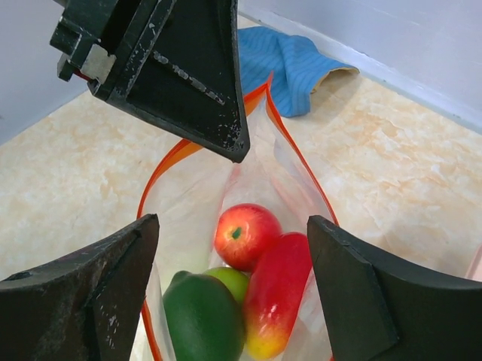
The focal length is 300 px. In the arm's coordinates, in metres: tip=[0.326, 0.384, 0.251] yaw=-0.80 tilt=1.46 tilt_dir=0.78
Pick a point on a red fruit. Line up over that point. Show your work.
Red fruit: pixel (248, 229)
Spot straight below the gripper: (243, 294)
Gap right in the picture ≈ 0.006 m
Gap up in the picture ≈ 0.065 m
Picture right, in the arm's axes = (cos(yaw), sin(yaw)) = (cos(-0.80), sin(-0.80)) = (0.697, -0.717)
Picture up, in the arm's axes = (-sin(yaw), cos(yaw)) = (0.717, 0.697)
Move = gap right × picture right + gap up × picture up = 0.006 × (0.697, -0.717) + 0.065 × (0.717, 0.697) = (0.051, 0.041) m
Goal = tip + move = (0.326, 0.384) + (0.051, 0.041) = (0.377, 0.425) m
Distance to move = √(0.051² + 0.041²) = 0.065 m
Already lined up (within 0.02 m)? 0.065 ≥ 0.02, so no
